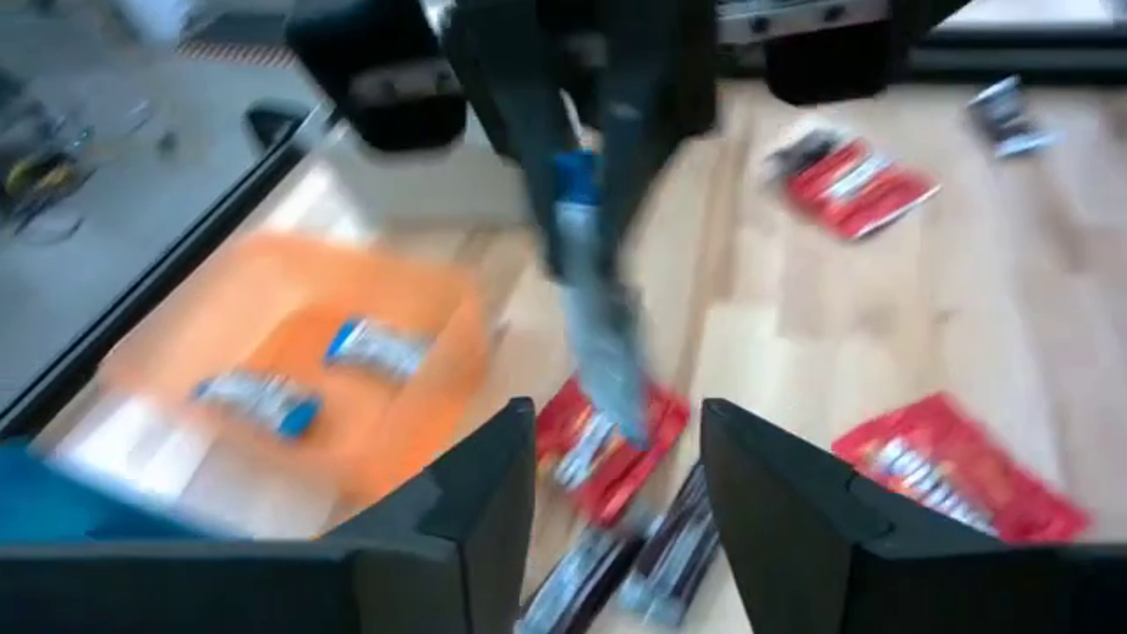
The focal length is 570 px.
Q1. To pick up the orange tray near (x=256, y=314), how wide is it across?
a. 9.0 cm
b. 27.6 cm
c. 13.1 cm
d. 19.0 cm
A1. c

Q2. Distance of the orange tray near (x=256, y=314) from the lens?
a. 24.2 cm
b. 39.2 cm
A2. b

